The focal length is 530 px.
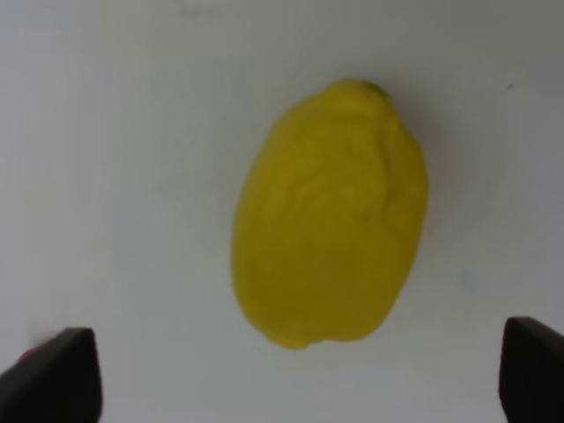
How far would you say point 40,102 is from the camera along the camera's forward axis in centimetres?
19.5

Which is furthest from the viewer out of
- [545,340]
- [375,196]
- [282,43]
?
[282,43]

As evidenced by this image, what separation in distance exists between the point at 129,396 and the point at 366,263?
12.7 cm

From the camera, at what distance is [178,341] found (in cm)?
21.8

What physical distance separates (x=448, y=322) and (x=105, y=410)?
0.147 m

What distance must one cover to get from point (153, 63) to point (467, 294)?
15.2 centimetres

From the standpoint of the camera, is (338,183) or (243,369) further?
(243,369)

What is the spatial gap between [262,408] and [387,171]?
0.125 metres

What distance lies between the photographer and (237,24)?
191mm

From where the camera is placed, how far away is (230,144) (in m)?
0.201

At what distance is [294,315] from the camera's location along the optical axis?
15.9 cm

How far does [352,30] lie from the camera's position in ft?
0.634

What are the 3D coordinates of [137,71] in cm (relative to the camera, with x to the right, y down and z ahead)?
(-5.1, -5.2, 19.3)

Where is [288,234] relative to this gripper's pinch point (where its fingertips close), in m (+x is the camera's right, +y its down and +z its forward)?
(-0.002, -0.025, 0.034)

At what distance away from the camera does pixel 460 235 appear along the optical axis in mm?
212

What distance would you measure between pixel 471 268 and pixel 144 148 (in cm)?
13.7

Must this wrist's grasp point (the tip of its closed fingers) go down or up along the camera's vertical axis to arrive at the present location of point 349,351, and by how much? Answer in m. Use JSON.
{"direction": "down", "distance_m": 0.026}

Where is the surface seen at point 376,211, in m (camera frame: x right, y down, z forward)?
(0.028, -0.001, 0.151)

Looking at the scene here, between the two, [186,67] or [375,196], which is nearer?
[375,196]

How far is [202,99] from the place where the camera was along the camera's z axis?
19.7 centimetres

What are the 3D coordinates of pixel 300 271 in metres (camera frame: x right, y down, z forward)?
(0.006, 0.017, 0.156)

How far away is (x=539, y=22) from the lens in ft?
0.640

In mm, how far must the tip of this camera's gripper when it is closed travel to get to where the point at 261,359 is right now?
106

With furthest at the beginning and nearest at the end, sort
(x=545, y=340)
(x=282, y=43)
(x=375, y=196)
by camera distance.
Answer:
(x=282, y=43) → (x=375, y=196) → (x=545, y=340)

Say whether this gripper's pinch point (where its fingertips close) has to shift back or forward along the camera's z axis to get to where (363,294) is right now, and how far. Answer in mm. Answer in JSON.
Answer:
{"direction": "forward", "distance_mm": 37}

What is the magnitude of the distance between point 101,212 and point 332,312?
0.329ft

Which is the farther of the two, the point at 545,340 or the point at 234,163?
the point at 234,163
